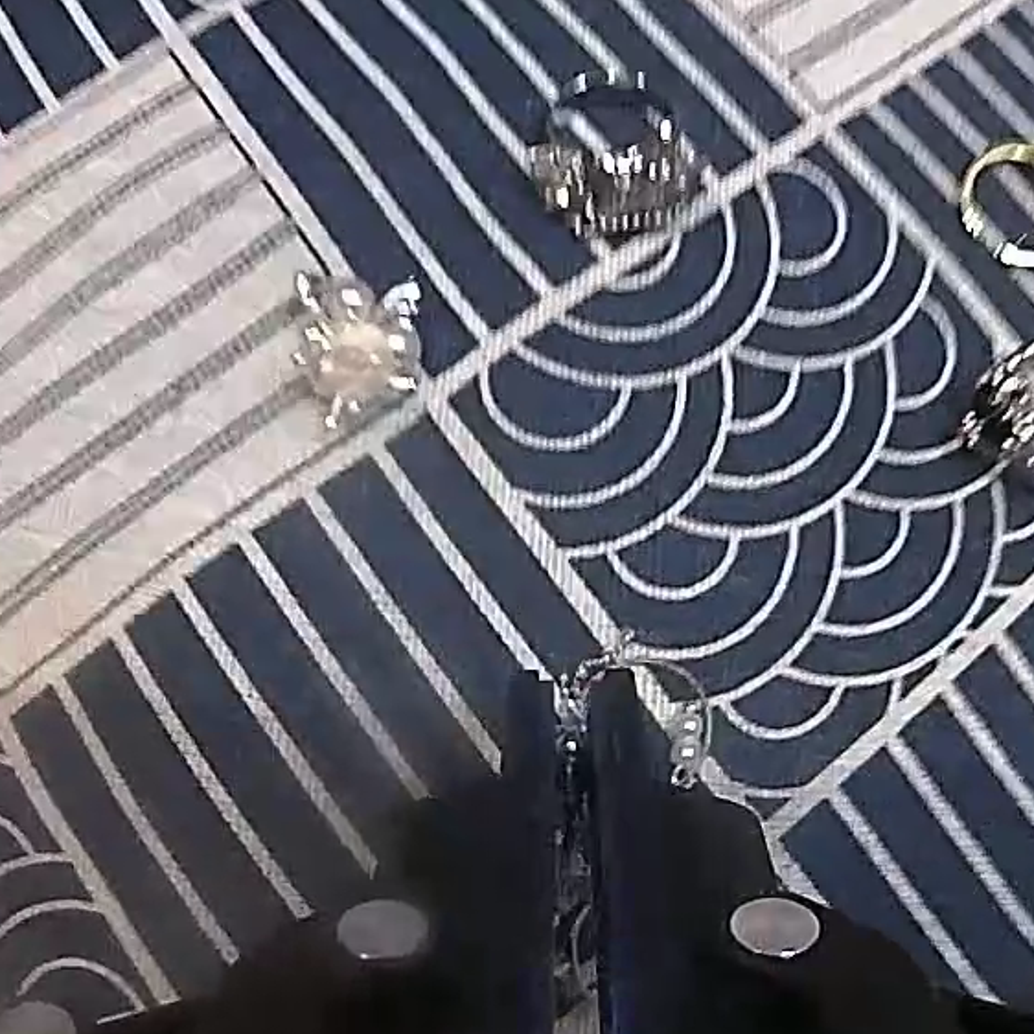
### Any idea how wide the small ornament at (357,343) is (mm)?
17 millimeters

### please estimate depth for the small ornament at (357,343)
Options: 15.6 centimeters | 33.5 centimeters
15.6 centimeters

